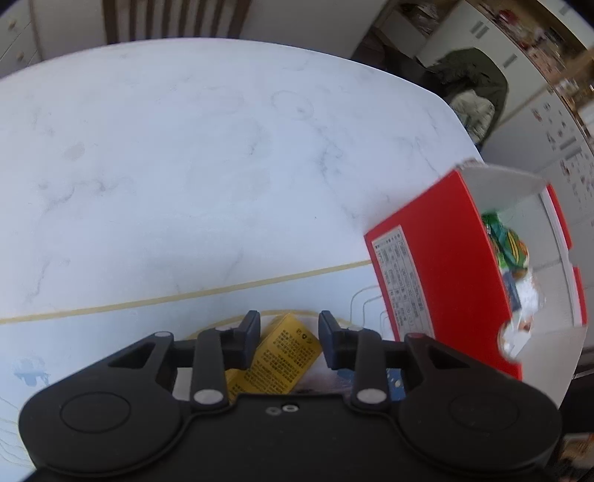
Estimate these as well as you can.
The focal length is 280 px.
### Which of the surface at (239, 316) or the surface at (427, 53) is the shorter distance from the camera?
The surface at (239, 316)

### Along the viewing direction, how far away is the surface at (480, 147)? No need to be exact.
Roughly 95cm

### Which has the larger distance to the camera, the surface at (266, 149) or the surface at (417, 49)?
The surface at (417, 49)

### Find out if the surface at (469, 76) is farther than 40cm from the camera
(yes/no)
Yes

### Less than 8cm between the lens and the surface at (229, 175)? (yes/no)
No

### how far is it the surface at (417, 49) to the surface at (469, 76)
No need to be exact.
Roughly 119cm

